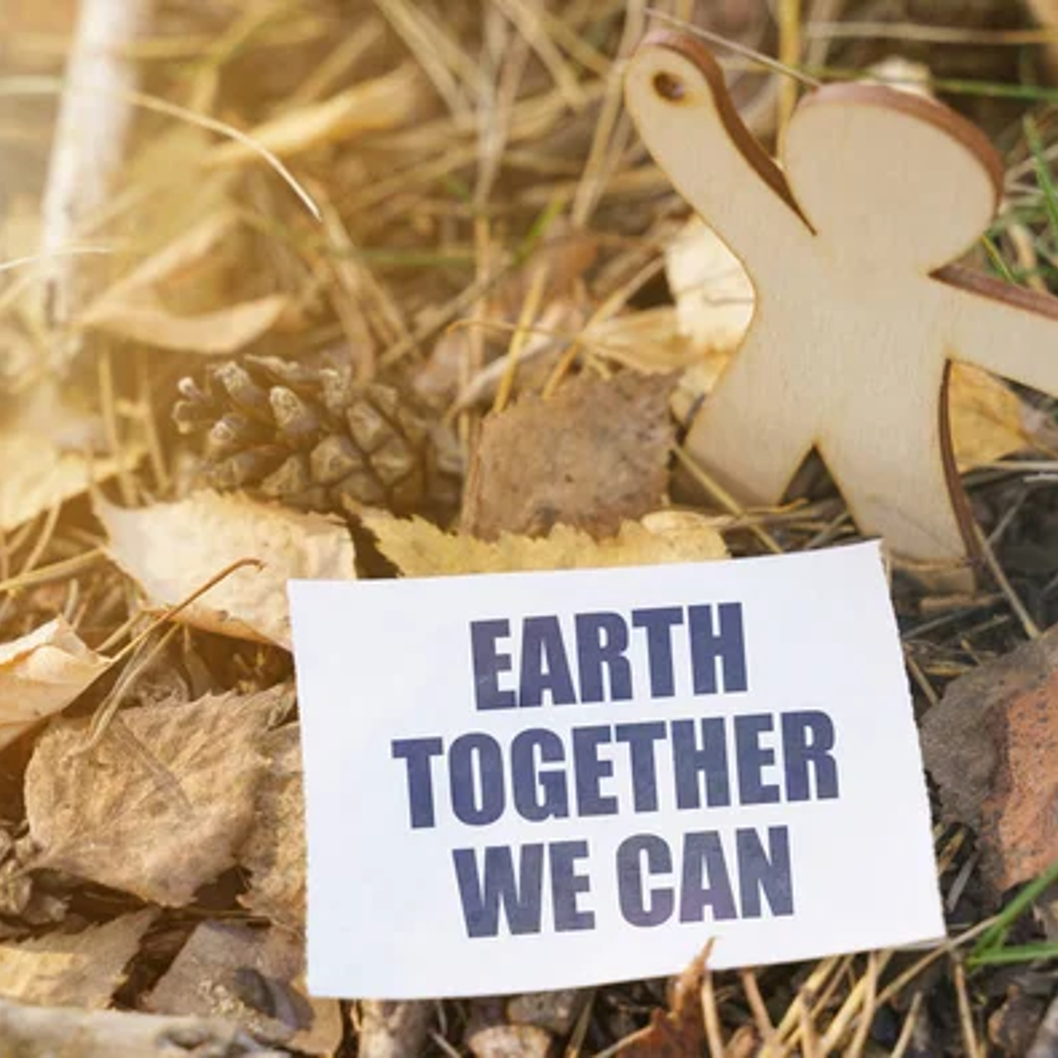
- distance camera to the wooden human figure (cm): 32.7
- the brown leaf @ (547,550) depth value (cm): 34.1
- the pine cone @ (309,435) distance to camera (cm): 35.6
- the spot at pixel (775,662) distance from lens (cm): 33.0
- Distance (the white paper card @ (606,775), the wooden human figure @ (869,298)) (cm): 8.2
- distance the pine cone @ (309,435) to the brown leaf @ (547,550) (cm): 4.6
